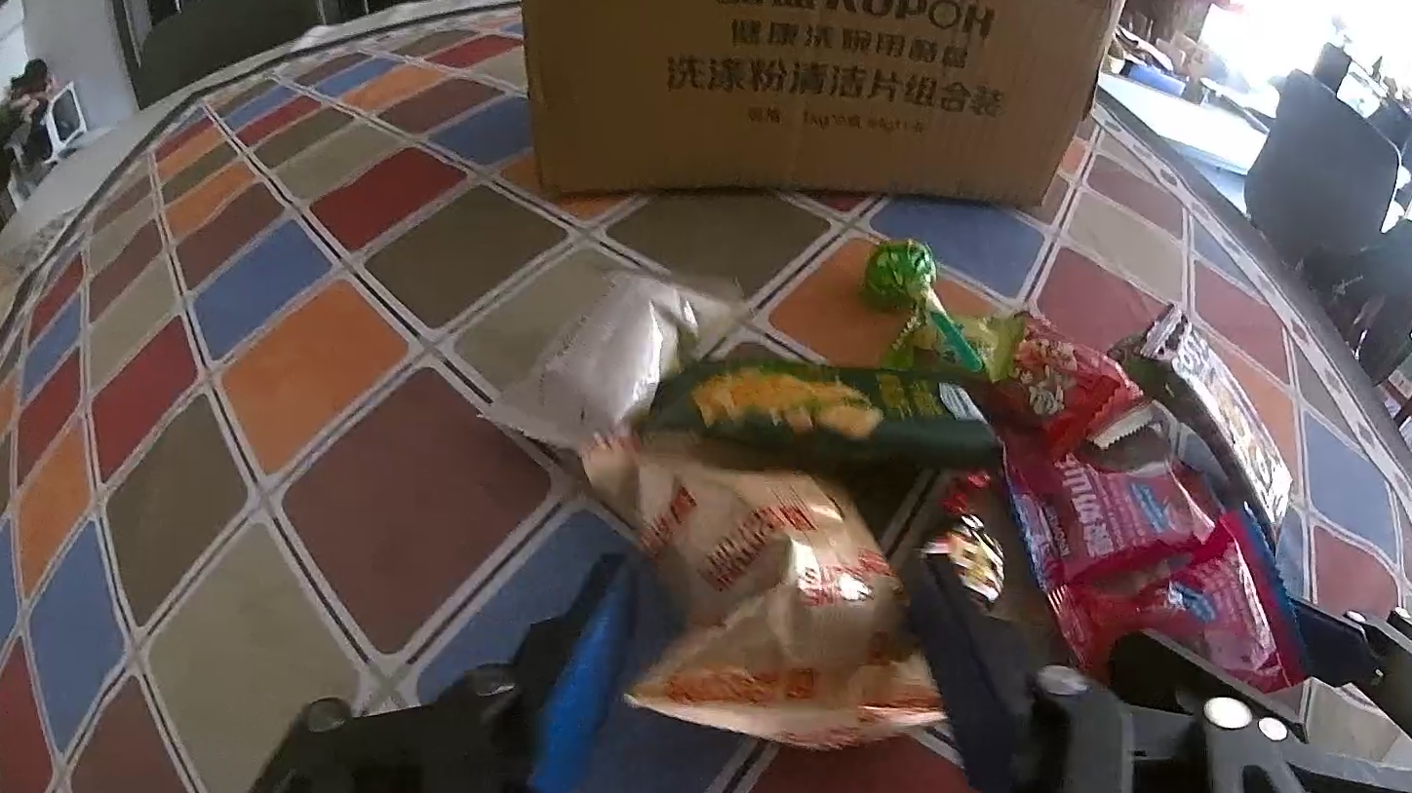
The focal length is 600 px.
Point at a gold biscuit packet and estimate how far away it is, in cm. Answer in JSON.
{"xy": [793, 650], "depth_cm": 9.7}
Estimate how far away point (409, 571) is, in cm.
13.0
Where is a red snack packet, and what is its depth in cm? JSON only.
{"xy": [1059, 386], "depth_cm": 16.0}
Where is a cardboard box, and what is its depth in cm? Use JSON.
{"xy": [750, 8], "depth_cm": 17.1}
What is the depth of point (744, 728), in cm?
9.5
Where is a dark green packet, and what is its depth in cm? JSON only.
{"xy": [826, 416], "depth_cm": 13.6}
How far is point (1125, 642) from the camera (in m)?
0.12
